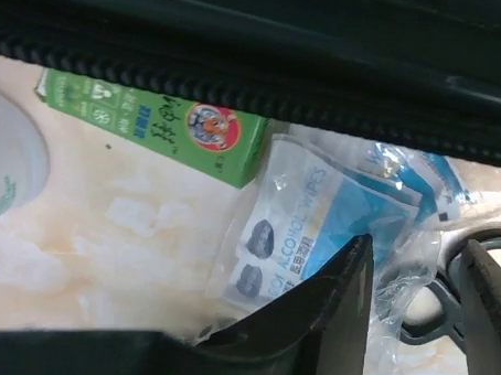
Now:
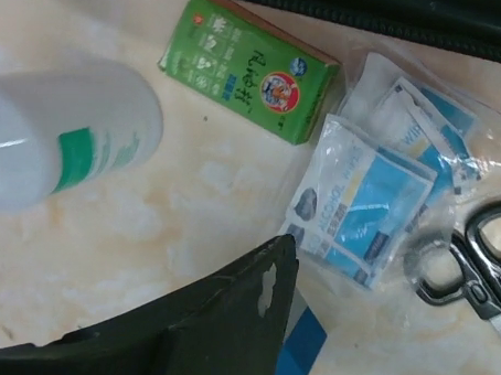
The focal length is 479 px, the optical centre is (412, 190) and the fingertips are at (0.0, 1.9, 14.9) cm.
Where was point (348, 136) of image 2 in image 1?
[304, 156]
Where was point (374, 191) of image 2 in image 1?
[345, 220]
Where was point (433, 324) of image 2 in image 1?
[410, 359]
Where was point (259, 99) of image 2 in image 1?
[186, 136]
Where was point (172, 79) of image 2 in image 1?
[58, 112]
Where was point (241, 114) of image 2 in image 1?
[163, 153]
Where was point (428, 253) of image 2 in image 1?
[407, 289]
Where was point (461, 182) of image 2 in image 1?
[447, 206]
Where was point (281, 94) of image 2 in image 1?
[216, 128]
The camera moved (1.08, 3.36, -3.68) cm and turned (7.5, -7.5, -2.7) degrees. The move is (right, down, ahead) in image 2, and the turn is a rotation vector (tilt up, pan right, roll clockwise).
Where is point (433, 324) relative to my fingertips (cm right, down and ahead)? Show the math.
Match in image 1: (410, 359)
Lens distortion: small
With the camera's turn undone = (410, 359) rotated by (-7.5, 7.5, 2.7) degrees = (465, 436)
Shift in y = 436 - 324 = 112 px
Pixels from centre = 436 - 190 = 246 px
Depth = (focal length · move down - pixels from centre · move ahead) / shift = (479 · 3.36 - 246 · (-3.68)) / 112 = (1609.44 - (-905.28)) / 112 = 2514.72 / 112 = 22.5 cm
Right of the camera = (x - centre x) · depth / focal length = (433 - 412) · 22.5 / 479 = 1.0 cm
Down from the camera = (y - centre y) · depth / focal length = (324 - 190) · 22.5 / 479 = 6.3 cm
Offset = (right, down, depth) - fingertips = (1.0, 6.3, 22.5) - (0.0, 1.9, 14.9) = (1.0, 4.4, 7.6) cm
Between the fingers? no
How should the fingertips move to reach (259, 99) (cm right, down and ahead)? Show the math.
Match in image 1: (186, 136)
Lens distortion: small
With the camera's turn undone = (186, 136) rotated by (-7.5, 7.5, 2.7) degrees = (261, 192)
Shift in y = 192 - 99 = 93 px
Pixels from centre = 192 - 190 = 2 px
Depth = (focal length · move down - pixels from centre · move ahead) / shift = (479 · 3.36 - 2 · (-3.68)) / 93 = (1609.44 - (-7.36)) / 93 = 1616.8 / 93 = 17.4 cm
Right of the camera = (x - centre x) · depth / focal length = (259 - 412) · 17.4 / 479 = -5.6 cm
Down from the camera = (y - centre y) · depth / focal length = (99 - 190) · 17.4 / 479 = -3.3 cm
Offset = (right, down, depth) - fingertips = (-5.6, -3.3, 17.4) - (0.0, 1.9, 14.9) = (-5.6, -5.2, 2.5) cm
Between the fingers? no
